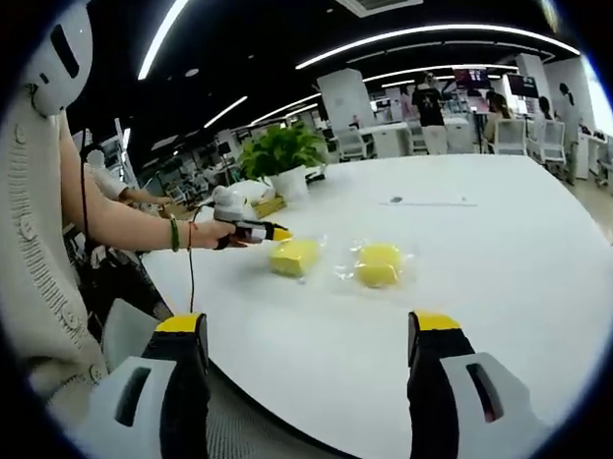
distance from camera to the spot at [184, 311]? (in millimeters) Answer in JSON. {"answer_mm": 410}
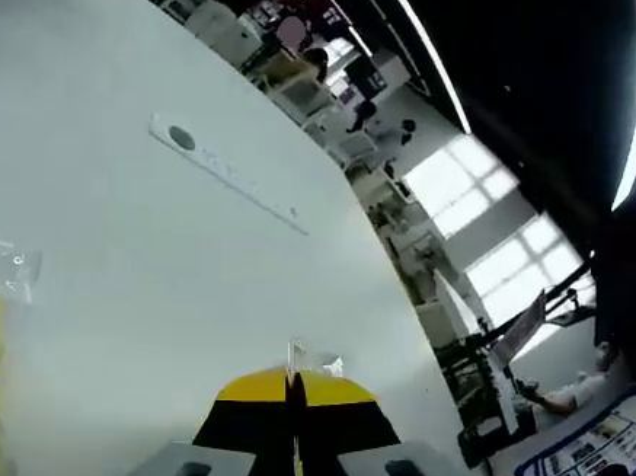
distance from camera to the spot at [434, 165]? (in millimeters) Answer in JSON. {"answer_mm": 5511}
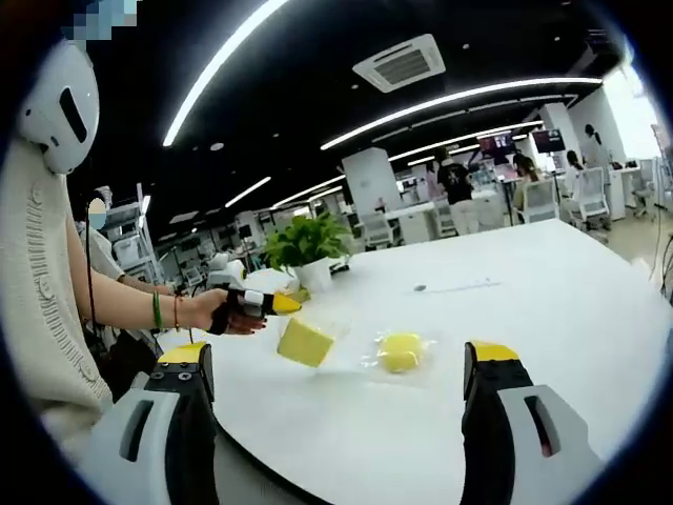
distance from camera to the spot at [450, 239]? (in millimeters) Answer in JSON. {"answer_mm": 1045}
